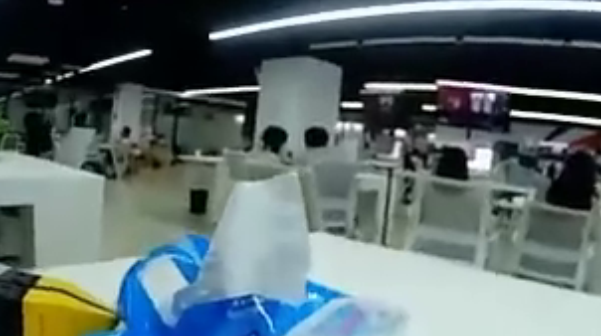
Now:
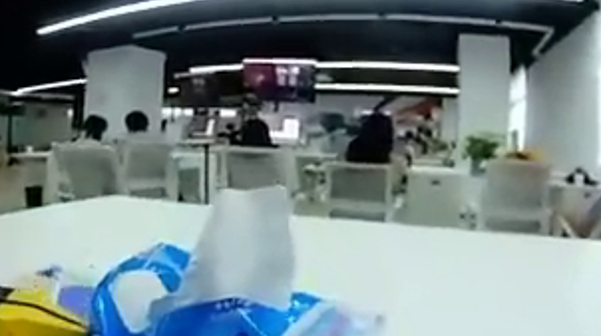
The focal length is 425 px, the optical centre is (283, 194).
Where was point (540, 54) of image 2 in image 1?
out of view
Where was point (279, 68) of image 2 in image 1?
[474, 93]
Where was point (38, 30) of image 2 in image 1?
[211, 35]
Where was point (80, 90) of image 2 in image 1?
[252, 97]
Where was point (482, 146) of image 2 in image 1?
out of view
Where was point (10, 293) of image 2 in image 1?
moved
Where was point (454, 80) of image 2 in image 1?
out of view
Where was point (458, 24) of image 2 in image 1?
out of view
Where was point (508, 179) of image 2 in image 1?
out of view
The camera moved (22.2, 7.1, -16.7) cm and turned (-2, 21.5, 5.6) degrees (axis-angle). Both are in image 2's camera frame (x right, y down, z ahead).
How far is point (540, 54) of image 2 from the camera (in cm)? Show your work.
In image 1: out of view, so can't triangulate
Depth by eye ≈ 508.4 cm
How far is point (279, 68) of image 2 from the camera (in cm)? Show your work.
In image 1: (474, 93)
Lens distortion: too large to triangulate
Depth by eye ≈ 368.6 cm
